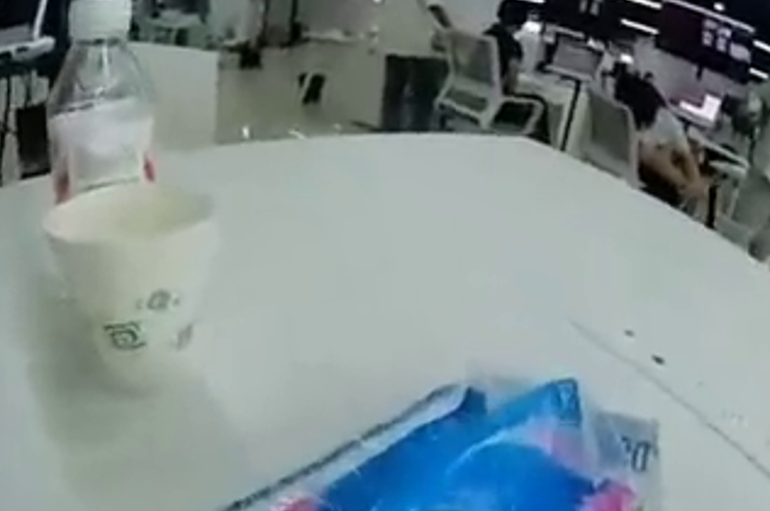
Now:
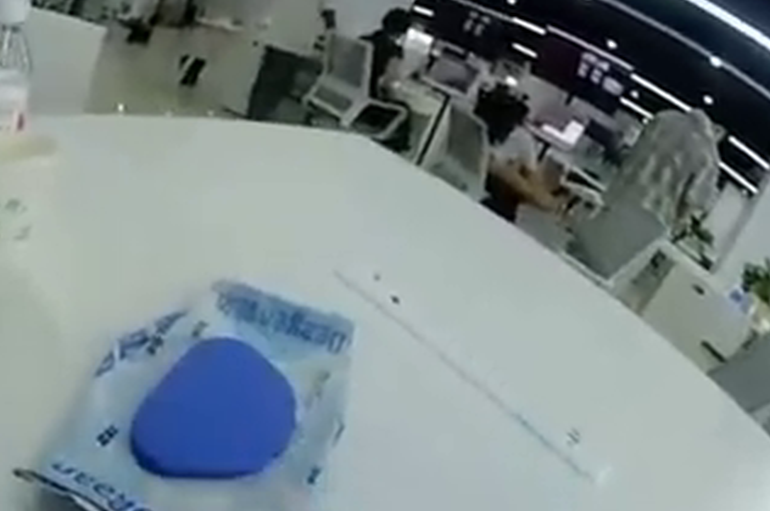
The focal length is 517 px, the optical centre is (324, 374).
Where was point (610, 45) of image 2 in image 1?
[719, 7]
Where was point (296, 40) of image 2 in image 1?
[411, 43]
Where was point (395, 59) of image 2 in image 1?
[516, 51]
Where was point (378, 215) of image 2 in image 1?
[591, 237]
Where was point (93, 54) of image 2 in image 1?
[212, 82]
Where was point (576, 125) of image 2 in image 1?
[712, 99]
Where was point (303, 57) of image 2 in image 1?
[424, 60]
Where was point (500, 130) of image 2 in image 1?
[644, 113]
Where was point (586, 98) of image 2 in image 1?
[716, 69]
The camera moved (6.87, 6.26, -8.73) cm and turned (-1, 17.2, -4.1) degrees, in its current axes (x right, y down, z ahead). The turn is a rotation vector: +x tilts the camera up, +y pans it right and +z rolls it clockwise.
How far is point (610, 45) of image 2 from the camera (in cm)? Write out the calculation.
Match in image 1: (719, 7)
Lens distortion: too large to triangulate
Estimated depth ≈ 408.0 cm
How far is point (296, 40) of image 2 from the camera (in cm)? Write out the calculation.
Match in image 1: (411, 43)
Lens distortion: too large to triangulate
Estimated depth ≈ 299.2 cm
